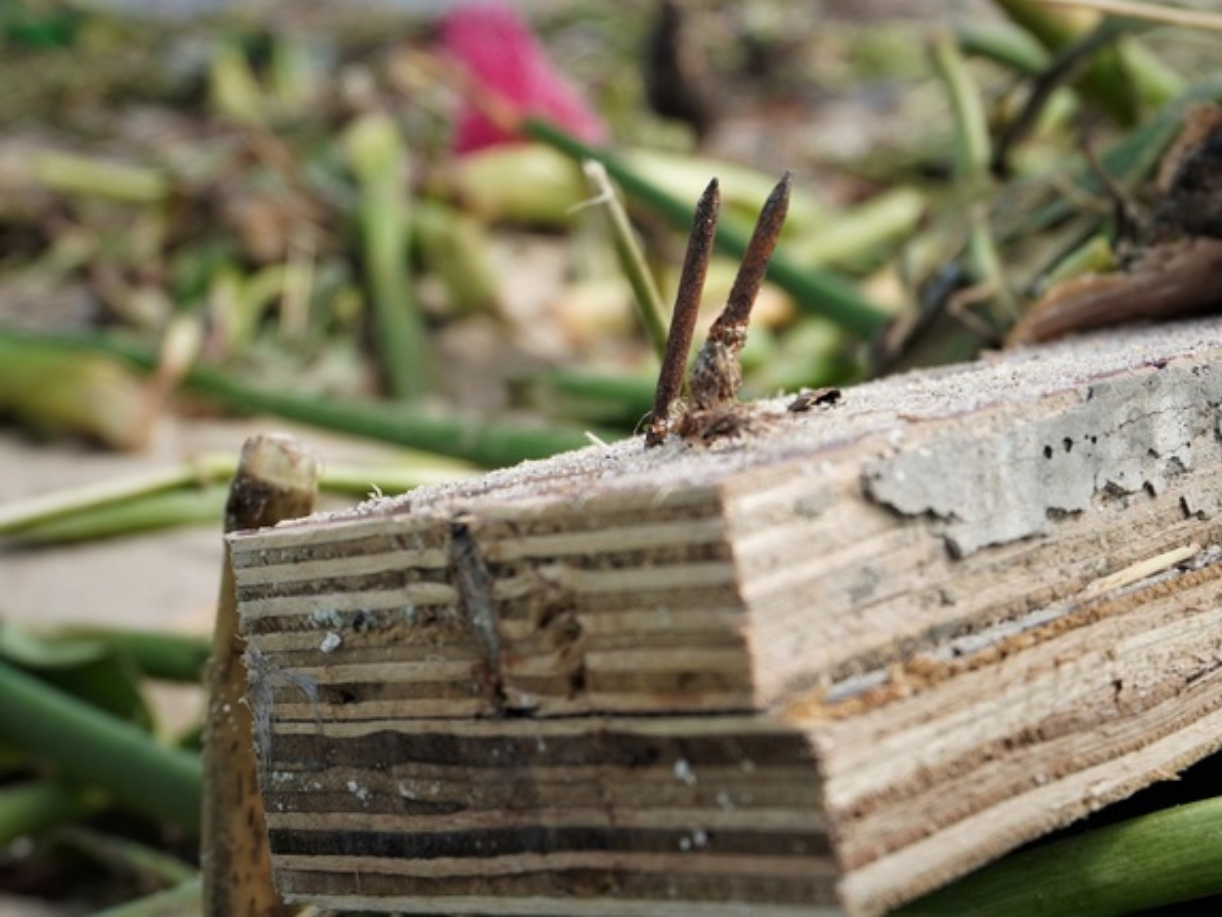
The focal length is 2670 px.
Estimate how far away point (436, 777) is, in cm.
25.3
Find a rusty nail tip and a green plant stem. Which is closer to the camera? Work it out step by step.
Rusty nail tip: pixel (685, 310), depth ≈ 26.4 cm
Green plant stem: pixel (728, 237), depth ≈ 46.0 cm
Compare the depths: 26.4 < 46.0
Closer: rusty nail tip
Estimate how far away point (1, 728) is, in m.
0.405
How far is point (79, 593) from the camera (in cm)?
51.5
